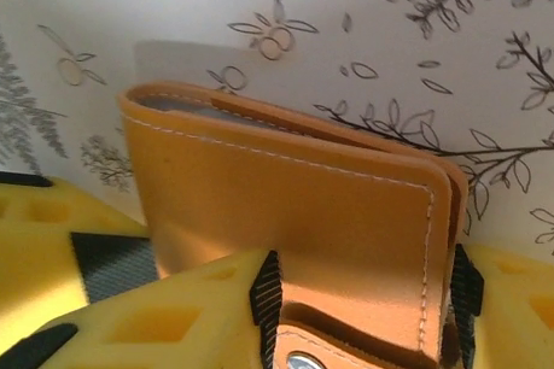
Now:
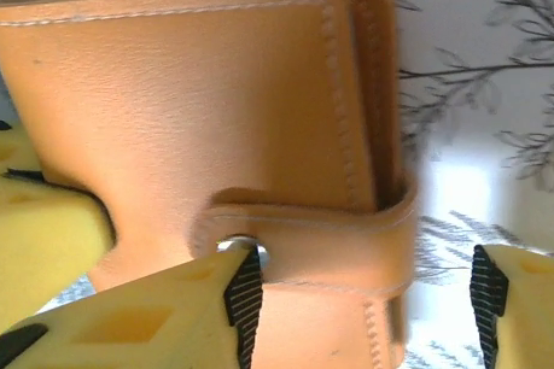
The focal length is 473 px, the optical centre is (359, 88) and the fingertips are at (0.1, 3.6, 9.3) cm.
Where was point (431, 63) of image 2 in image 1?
[465, 143]
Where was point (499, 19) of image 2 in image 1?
[533, 104]
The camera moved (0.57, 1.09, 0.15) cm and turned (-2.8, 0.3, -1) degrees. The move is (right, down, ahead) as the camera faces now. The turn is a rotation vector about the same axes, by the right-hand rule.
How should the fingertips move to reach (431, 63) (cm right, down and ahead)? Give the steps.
In image 1: (465, 143)
Lens distortion: small
With the camera's turn undone = (465, 143) rotated by (2.8, -0.3, 1) degrees = (461, 121)
Disparity in y = 121 - 63 = 58 px
Pixels from centre = 121 - 88 = 33 px
Depth = (focal length × move down - pixels from centre × move ahead) / disparity = (473 × 1.09 - 33 × 0.15) / 58 = (515.57 - 4.95) / 58 = 510.62 / 58 = 8.8 cm
Right of the camera = (x - centre x) × depth / focal length = (431 - 359) × 8.8 / 473 = 1.3 cm
Down from the camera = (y - centre y) × depth / focal length = (63 - 88) × 8.8 / 473 = -0.5 cm
From the fingertips = (right, down, depth) - fingertips = (1.3, -0.5, 8.8) - (0.1, 3.6, 9.3) = (1.2, -4.1, -0.5) cm
Would the fingertips close on that exact spot? no
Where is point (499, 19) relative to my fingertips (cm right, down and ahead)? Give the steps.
In image 1: (533, 104)
Lens distortion: small
With the camera's turn undone = (533, 104) rotated by (2.8, -0.3, 1) degrees = (530, 84)
Disparity in y = 84 - 19 = 65 px
Pixels from centre = 84 - 88 = -4 px
Depth = (focal length × move down - pixels from centre × move ahead) / disparity = (473 × 1.09 - (-4) × 0.15) / 65 = (515.57 - (-0.6)) / 65 = 516.17 / 65 = 7.9 cm
Right of the camera = (x - centre x) × depth / focal length = (499 - 359) × 7.9 / 473 = 2.3 cm
Down from the camera = (y - centre y) × depth / focal length = (19 - 88) × 7.9 / 473 = -1.2 cm
From the fingertips = (right, down, depth) - fingertips = (2.3, -1.2, 7.9) - (0.1, 3.6, 9.3) = (2.2, -4.8, -1.4) cm
Would the fingertips close on that exact spot? no
